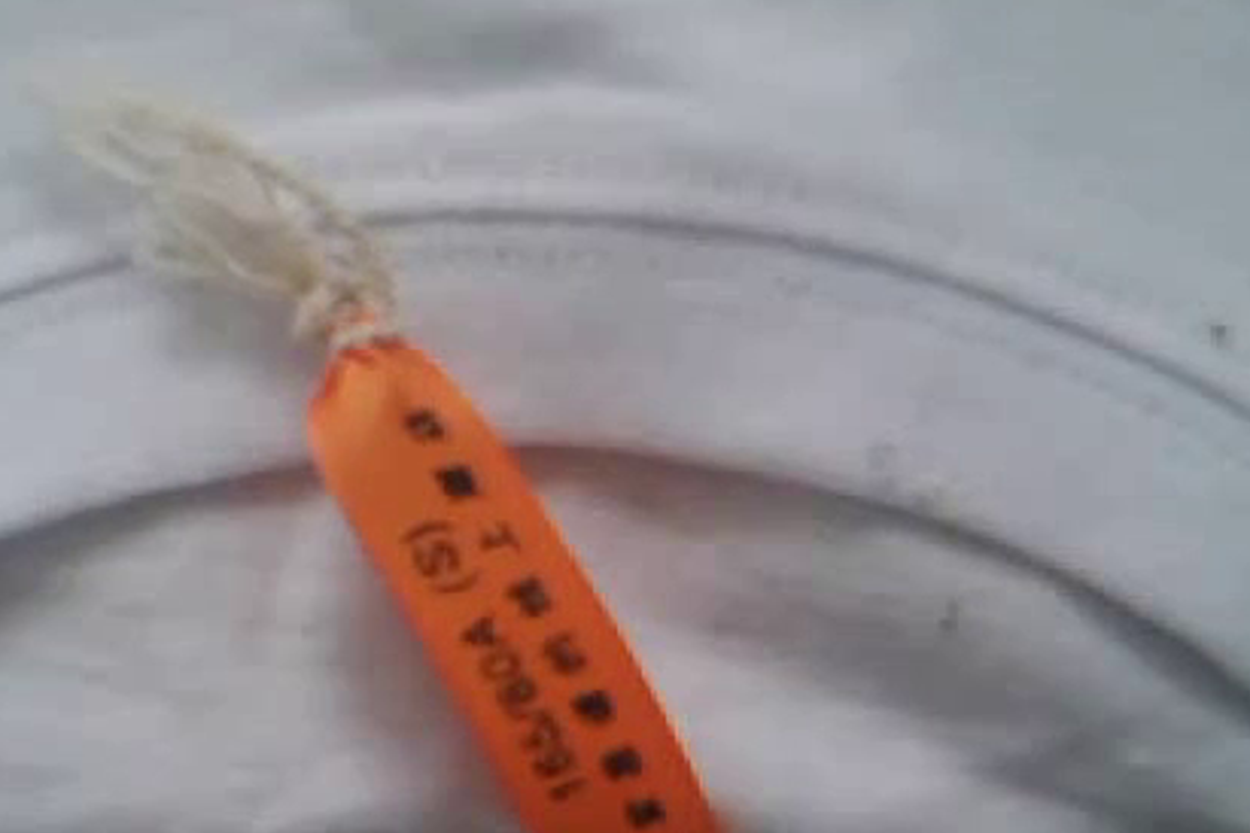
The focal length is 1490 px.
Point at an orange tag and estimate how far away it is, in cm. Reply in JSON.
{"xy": [518, 615], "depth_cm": 10.2}
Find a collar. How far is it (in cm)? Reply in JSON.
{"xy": [935, 369], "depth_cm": 11.2}
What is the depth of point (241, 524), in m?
0.112
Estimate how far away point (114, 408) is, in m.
0.109
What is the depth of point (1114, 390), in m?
0.113
